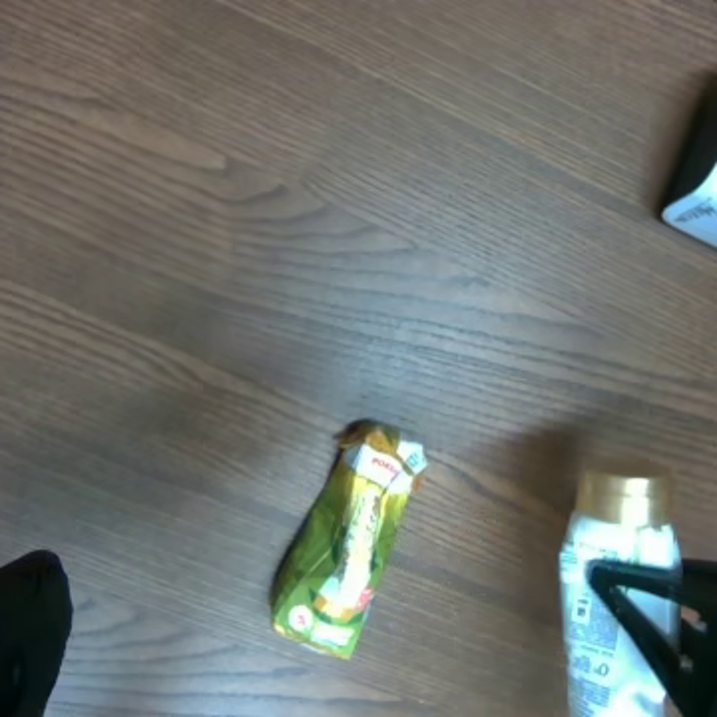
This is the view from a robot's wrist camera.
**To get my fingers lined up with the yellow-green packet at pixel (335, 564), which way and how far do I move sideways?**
Left 3.7cm.

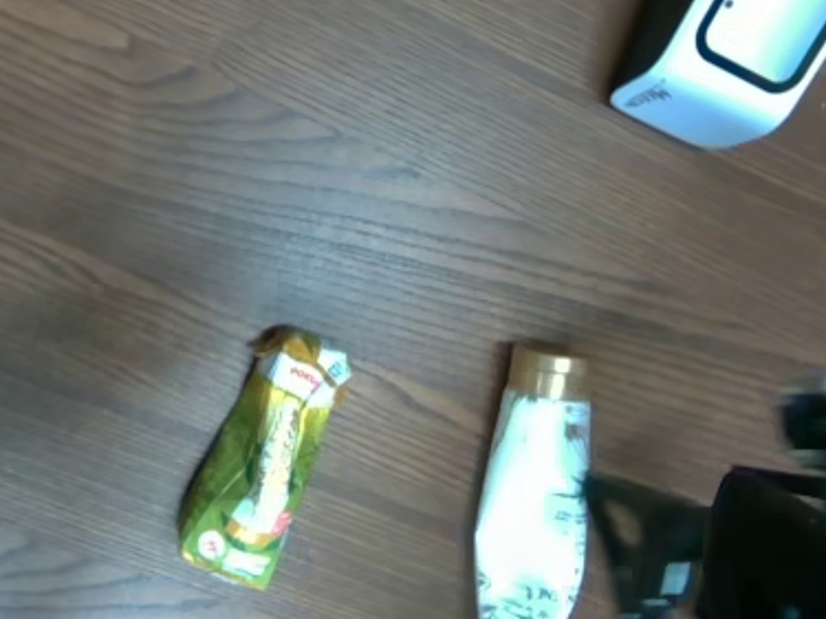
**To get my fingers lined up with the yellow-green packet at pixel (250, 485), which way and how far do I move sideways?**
Left 3.7cm.

